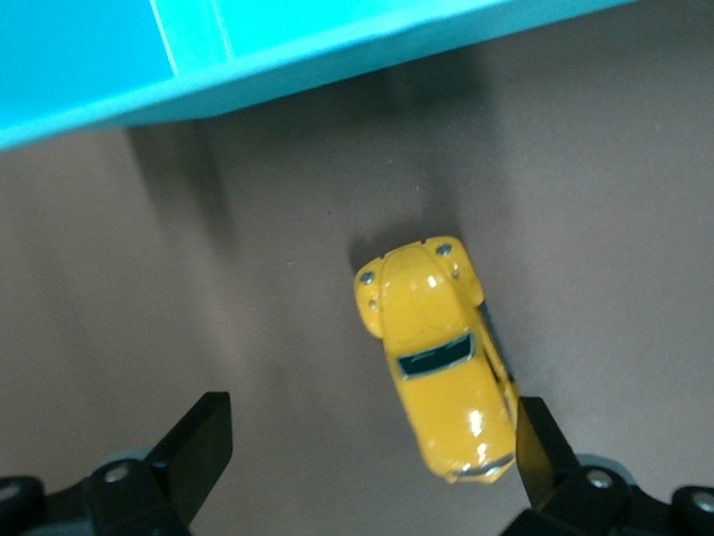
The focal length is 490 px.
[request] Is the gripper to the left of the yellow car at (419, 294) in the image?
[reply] yep
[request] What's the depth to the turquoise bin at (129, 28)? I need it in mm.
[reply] 170 mm
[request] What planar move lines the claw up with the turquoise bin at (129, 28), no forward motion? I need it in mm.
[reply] left: 87 mm, then up: 136 mm
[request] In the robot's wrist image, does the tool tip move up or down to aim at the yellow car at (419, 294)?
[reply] up
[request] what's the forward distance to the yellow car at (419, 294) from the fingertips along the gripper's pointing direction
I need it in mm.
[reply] 23 mm
